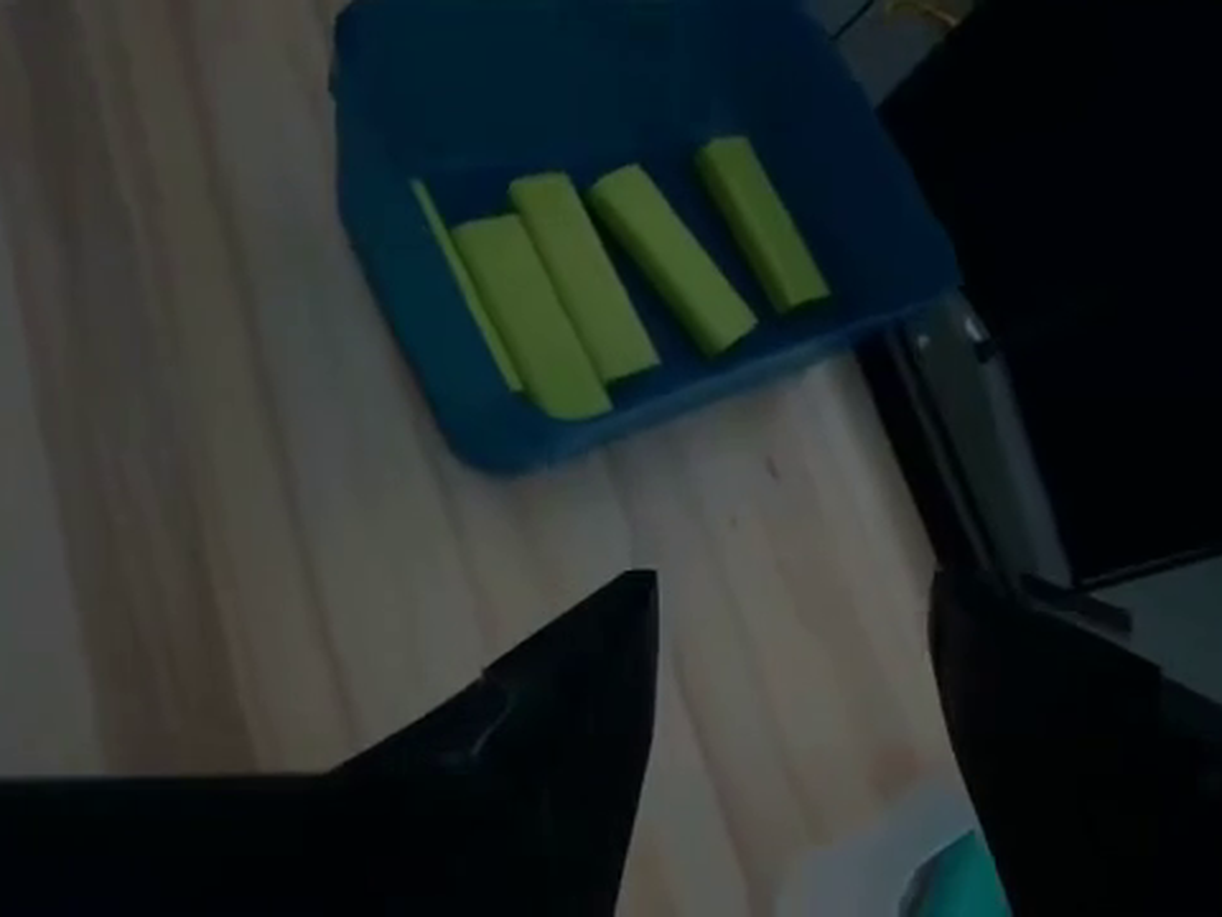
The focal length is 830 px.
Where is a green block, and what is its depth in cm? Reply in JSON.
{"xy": [548, 205], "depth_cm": 27.9}
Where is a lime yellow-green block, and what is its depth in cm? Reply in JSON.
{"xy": [635, 212], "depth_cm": 29.8}
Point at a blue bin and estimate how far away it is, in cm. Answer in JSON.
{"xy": [492, 90], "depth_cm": 25.2}
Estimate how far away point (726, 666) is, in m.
0.28
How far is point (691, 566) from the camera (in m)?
0.28
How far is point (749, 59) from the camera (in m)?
0.31
